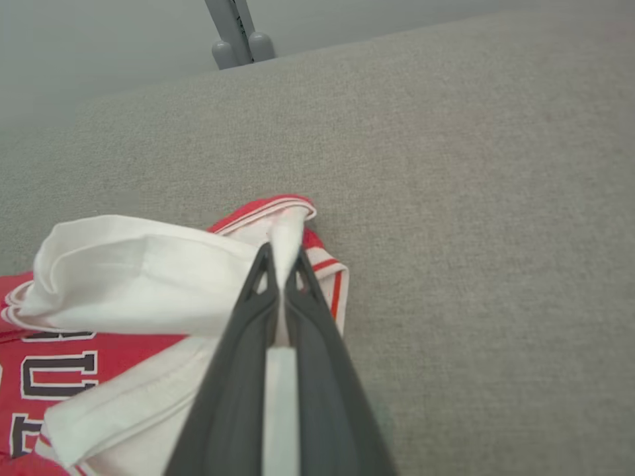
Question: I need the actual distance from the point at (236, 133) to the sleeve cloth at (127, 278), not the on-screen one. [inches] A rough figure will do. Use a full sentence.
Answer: A straight line from the point at (236, 133) to the sleeve cloth at (127, 278) would be 6 inches long.

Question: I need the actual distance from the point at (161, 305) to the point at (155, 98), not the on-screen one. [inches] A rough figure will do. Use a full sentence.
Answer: A straight line from the point at (161, 305) to the point at (155, 98) would be 11 inches long.

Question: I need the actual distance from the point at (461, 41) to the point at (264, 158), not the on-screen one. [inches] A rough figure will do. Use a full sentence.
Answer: A straight line from the point at (461, 41) to the point at (264, 158) would be 7 inches long.

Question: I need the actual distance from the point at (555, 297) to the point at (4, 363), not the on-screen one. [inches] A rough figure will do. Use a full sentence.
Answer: A straight line from the point at (555, 297) to the point at (4, 363) would be 13 inches long.

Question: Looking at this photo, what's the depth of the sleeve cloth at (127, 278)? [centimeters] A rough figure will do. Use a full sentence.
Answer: From where the picture was taken, the sleeve cloth at (127, 278) is about 13 centimeters away.

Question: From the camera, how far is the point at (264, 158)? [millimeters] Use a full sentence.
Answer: The z-distance from the camera to the point at (264, 158) is 232 millimeters.

